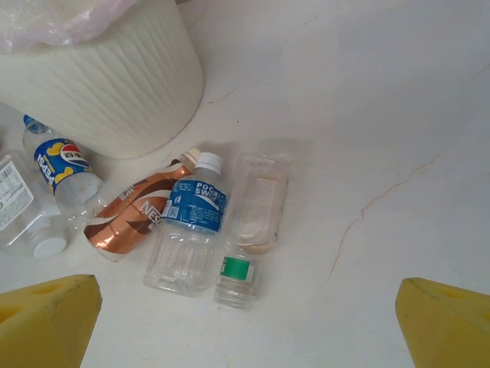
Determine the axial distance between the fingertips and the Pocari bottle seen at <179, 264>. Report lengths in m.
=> 0.168
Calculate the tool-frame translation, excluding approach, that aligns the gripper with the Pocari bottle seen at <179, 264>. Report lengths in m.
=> 0.069 to the left, 0.140 down
